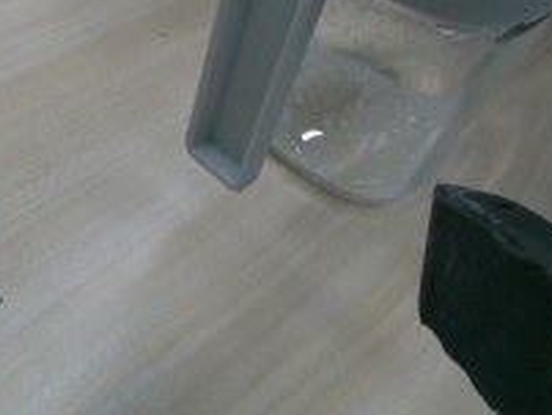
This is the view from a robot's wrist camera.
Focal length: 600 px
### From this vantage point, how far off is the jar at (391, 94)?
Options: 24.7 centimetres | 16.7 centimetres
16.7 centimetres

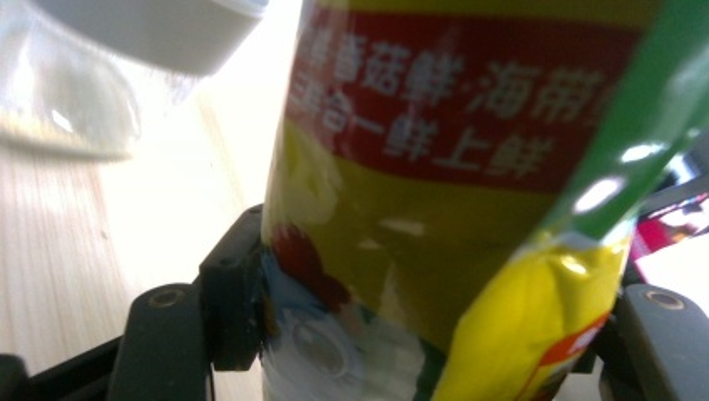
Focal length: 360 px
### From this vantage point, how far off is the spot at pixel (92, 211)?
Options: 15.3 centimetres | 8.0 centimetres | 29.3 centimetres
15.3 centimetres

